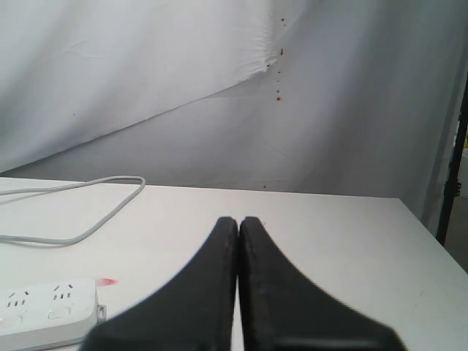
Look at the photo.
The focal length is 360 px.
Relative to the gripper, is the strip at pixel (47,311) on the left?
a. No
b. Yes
b. Yes
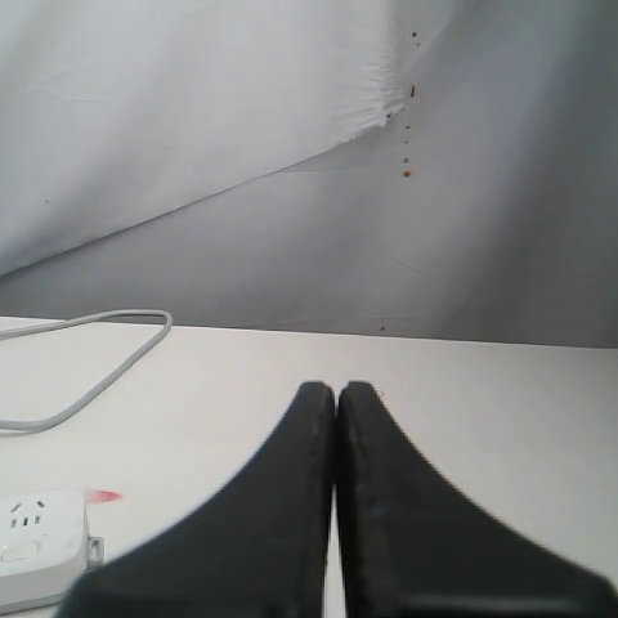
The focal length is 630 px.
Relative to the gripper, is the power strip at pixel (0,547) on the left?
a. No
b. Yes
b. Yes
